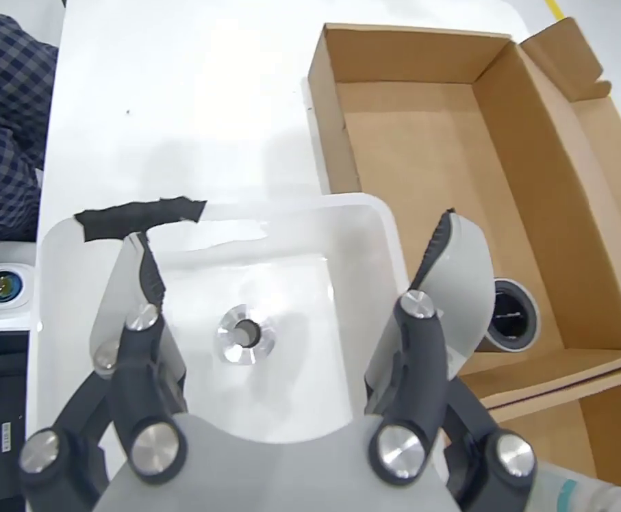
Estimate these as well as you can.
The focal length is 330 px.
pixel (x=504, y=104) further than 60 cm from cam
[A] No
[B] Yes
A
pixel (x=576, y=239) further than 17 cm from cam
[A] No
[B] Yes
B
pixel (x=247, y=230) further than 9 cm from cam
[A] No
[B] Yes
B
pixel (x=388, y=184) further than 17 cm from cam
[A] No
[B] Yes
B
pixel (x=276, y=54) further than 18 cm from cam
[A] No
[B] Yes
B
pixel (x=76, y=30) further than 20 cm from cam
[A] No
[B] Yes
B
